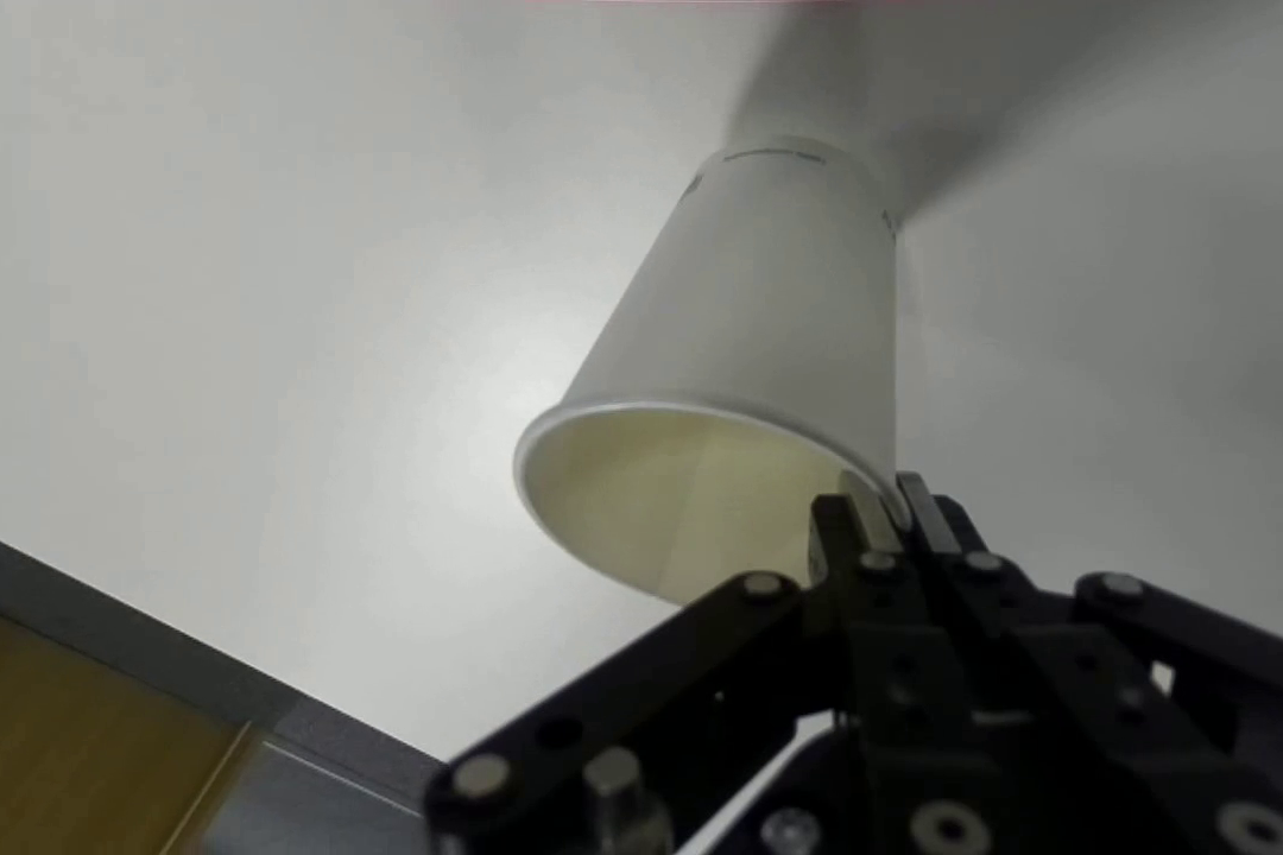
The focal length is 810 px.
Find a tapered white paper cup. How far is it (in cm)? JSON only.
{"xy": [720, 390], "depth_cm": 14.2}
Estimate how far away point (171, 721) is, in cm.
257.6
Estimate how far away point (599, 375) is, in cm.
15.4
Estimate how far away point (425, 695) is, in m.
0.479
